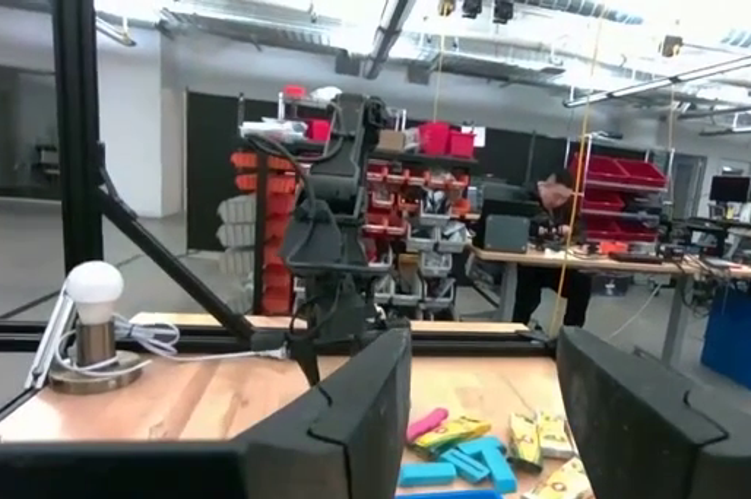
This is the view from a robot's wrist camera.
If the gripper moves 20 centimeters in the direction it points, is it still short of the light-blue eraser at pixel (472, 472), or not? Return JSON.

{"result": true}

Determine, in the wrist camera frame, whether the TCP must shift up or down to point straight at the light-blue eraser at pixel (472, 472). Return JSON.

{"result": "down"}

